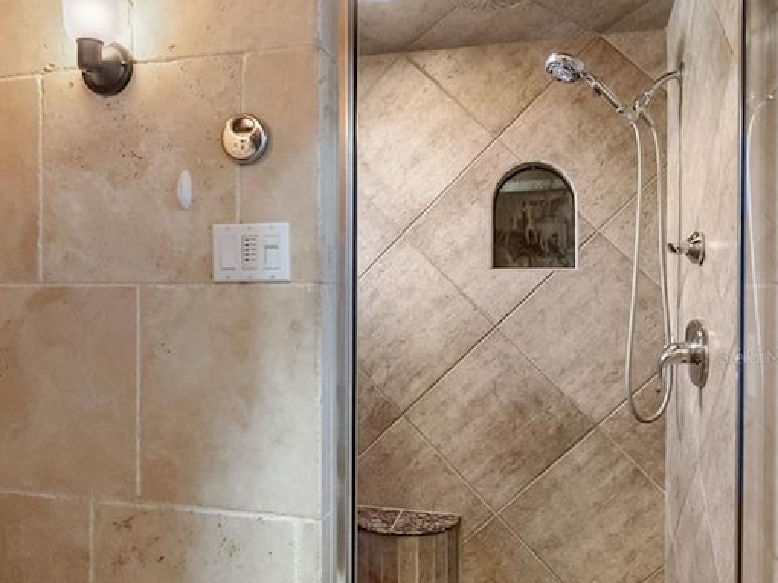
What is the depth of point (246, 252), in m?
1.446
